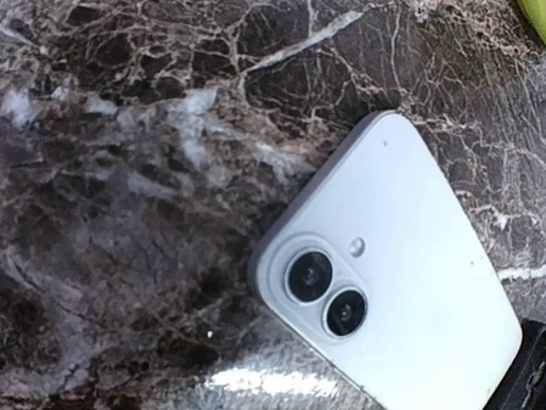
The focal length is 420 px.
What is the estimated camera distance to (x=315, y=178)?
0.114 meters

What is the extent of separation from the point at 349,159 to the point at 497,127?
8.8cm

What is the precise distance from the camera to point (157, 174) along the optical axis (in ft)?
0.319

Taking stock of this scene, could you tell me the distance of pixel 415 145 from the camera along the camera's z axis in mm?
123

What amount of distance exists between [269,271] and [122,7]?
0.075 metres

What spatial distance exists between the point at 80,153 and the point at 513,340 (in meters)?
0.194

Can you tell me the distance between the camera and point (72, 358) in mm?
91

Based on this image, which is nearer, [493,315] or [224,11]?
[224,11]

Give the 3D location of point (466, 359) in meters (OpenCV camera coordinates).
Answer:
(0.080, 0.062, 0.151)

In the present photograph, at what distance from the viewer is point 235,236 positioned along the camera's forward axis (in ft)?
0.354

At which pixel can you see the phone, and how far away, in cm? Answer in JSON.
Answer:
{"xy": [392, 303], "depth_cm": 12.6}

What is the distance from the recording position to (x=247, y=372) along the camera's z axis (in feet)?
0.373

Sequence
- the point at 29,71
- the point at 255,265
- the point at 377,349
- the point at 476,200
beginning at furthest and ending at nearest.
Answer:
the point at 476,200 → the point at 377,349 → the point at 255,265 → the point at 29,71

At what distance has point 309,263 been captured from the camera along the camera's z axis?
108mm

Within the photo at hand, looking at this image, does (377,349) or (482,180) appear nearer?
(377,349)

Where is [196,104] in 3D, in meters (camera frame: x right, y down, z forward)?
(-0.019, -0.025, 0.100)

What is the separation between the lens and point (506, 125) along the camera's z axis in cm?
15.9

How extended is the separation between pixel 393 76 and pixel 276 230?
65mm
